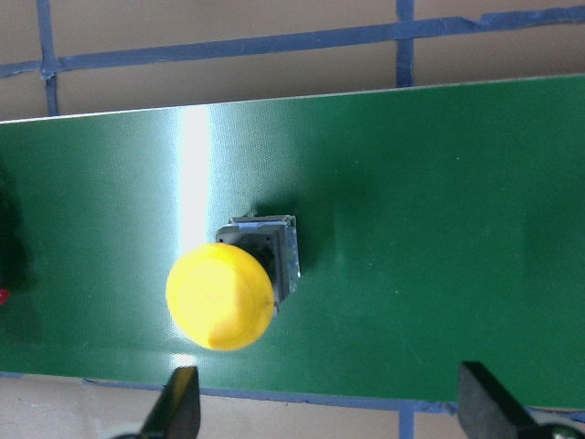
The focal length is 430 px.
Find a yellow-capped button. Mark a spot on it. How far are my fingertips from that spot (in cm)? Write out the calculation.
Where the fingertips would meet: at (325, 372), depth ≈ 16.0 cm
Yellow-capped button: at (220, 299), depth ≈ 15.1 cm
Forward = object depth − fingertip depth = 15.1 − 16.0 = -0.9 cm
Right of the fingertips ≈ -3.8 cm
Down from the fingertips ≈ -2.9 cm
Straight-line distance = √(forward² + right² + down²) = √((-0.9)² + (-3.8)² + (-2.9)²) = 4.9 cm
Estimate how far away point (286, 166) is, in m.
0.207
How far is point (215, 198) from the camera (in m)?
0.217
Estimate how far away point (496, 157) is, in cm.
18.7
